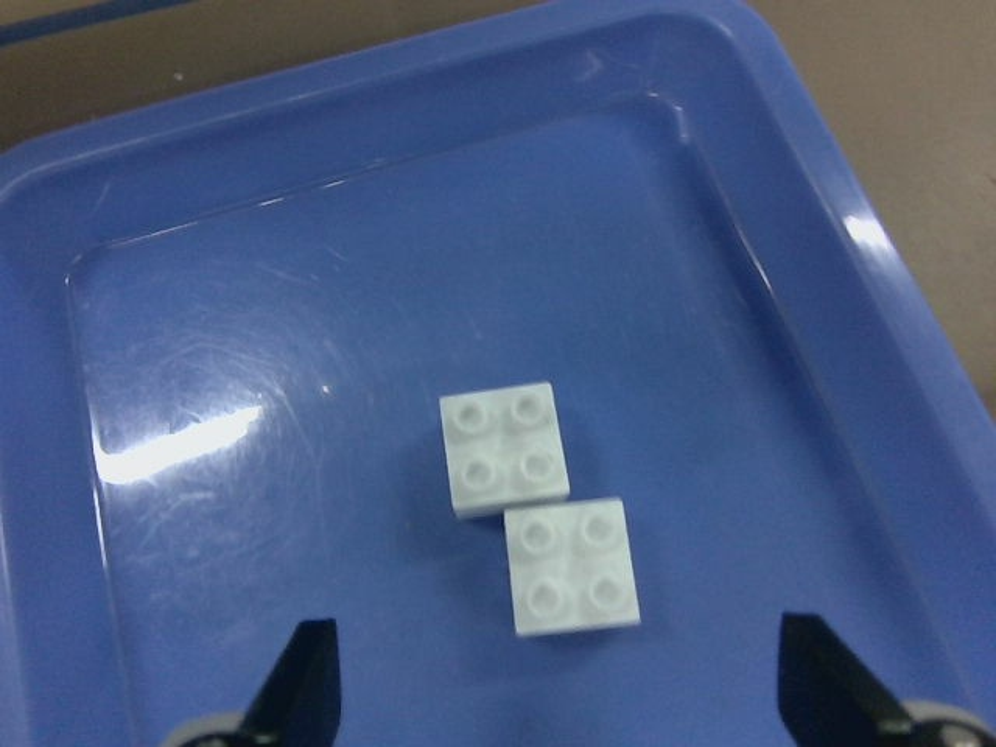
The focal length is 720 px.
With the gripper opened to 5 centimeters, will the block near (568, 548) fit between the fingers? Yes or no?
Yes
depth of the blue tray near (596, 198)
Tell me briefly.
The distance from the camera to the blue tray near (596, 198) is 24.8 centimeters.
Distance of the block near (568, 548) from the lens? Tell me briefly.
The block near (568, 548) has a depth from the camera of 19.1 centimeters.
